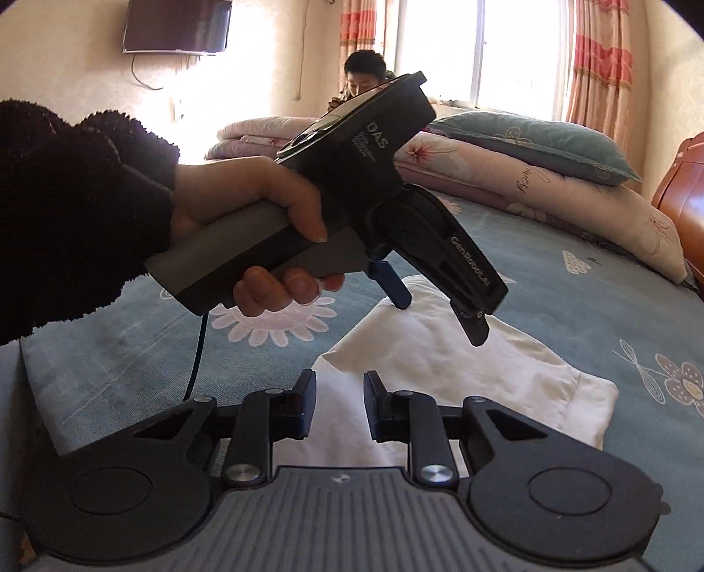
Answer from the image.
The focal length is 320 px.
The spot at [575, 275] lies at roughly 44.7 cm from the camera.
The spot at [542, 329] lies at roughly 31.8 cm from the camera.
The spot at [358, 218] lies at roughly 18.5 cm from the camera.
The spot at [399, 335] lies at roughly 26.3 cm from the camera.
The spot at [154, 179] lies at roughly 14.9 cm from the camera.
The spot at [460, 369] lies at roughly 23.4 cm from the camera.
